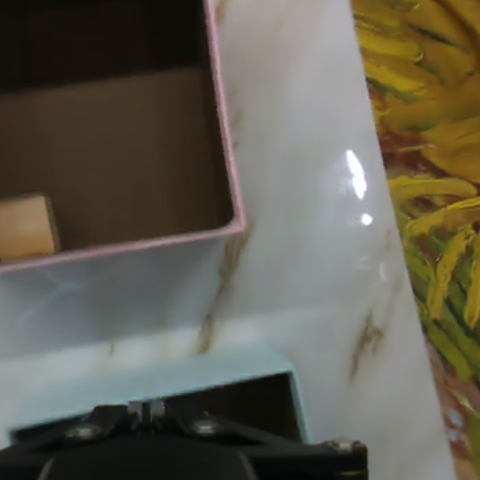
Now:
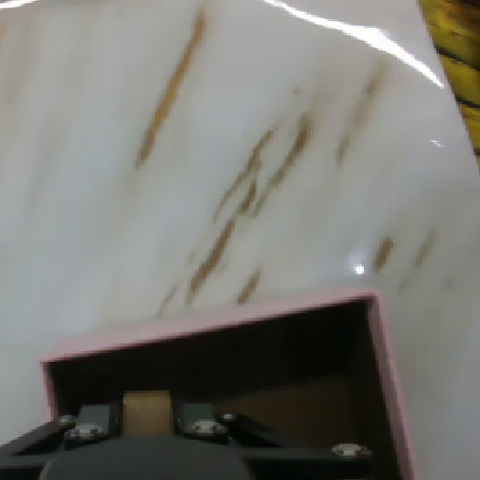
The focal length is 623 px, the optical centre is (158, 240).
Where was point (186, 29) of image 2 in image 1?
out of view
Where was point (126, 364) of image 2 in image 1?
[6, 53]
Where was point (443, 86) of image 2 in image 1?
out of view
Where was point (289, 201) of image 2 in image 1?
out of view
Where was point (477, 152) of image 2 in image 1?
out of view
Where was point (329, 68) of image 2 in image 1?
out of view
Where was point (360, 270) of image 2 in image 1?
out of view
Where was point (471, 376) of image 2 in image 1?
[311, 79]
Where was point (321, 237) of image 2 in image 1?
out of view
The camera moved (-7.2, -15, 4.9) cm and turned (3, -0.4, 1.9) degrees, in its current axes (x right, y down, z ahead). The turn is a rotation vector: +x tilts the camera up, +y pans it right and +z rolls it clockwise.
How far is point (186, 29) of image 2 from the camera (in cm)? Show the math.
Match in image 1: out of view, so can't triangulate
Depth by eye ≈ 33.4 cm
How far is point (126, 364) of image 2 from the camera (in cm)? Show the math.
Match in image 1: (6, 53)
Lens distortion: small
Without the rotation = (6, 53) rotated by (-3, 0.4, -1.9) degrees = (7, 93)
Shift in y = 93 - 364 = -271 px
Pixels from centre = 93 - 240 = -147 px
Depth = (focal length · move down - pixels from centre · move ahead) / shift = (623 · (-15) - (-147) · 4.9) / (-271) = (-9345 - (-720.3)) / (-271) = -8624.7 / (-271) = 31.8 cm
